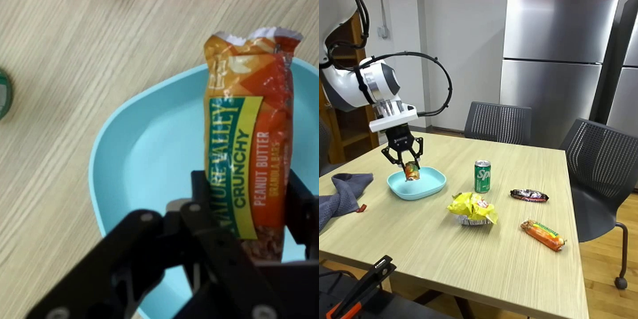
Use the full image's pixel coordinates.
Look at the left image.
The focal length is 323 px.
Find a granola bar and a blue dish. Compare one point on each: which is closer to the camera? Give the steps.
Granola bar: at (247, 141), depth ~ 13.8 cm
Blue dish: at (158, 146), depth ~ 25.3 cm
Compare the depths: 13.8 < 25.3
Answer: granola bar
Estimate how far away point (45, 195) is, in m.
0.283
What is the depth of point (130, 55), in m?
0.258
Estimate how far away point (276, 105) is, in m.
0.135
